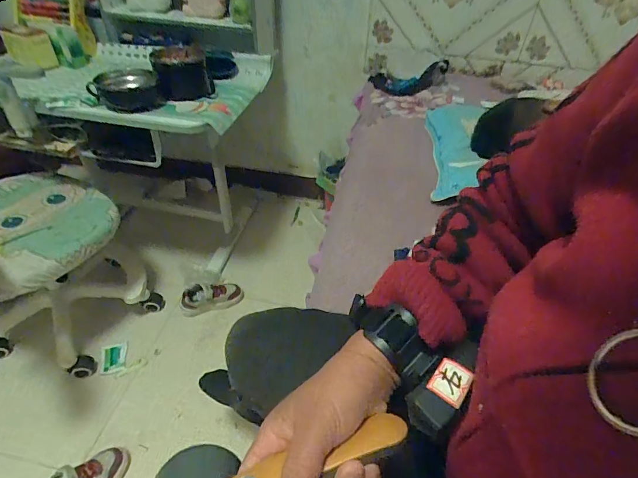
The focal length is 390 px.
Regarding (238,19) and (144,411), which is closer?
(144,411)

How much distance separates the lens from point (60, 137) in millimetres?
1078

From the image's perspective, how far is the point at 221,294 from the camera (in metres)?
1.398

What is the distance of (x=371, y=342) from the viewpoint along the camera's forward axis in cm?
28.0

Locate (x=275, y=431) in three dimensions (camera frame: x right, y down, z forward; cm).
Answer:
(-2.8, 12.8, 26.3)

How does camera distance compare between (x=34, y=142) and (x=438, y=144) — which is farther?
(x=34, y=142)

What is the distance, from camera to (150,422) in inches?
43.20

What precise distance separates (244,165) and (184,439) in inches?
46.57

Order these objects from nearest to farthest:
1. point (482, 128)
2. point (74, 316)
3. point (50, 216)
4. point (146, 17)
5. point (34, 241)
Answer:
1. point (482, 128)
2. point (34, 241)
3. point (50, 216)
4. point (74, 316)
5. point (146, 17)

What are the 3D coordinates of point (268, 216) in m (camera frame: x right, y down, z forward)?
(-0.229, -0.101, 1.794)

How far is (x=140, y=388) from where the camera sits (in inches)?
45.96

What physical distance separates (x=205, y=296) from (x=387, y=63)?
3.465ft

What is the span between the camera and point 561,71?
1.378 m

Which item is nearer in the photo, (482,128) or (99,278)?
(482,128)

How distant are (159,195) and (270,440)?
6.207 feet

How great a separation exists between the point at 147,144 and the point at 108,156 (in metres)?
0.199

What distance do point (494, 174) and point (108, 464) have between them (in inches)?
43.45

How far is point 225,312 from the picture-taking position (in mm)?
1383

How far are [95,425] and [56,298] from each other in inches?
16.35

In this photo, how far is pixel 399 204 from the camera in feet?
2.945

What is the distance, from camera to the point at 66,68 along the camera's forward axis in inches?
50.01

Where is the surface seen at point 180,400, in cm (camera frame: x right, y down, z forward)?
(-40.1, 47.1, 115.6)

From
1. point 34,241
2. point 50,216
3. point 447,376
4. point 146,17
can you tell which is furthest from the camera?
point 146,17
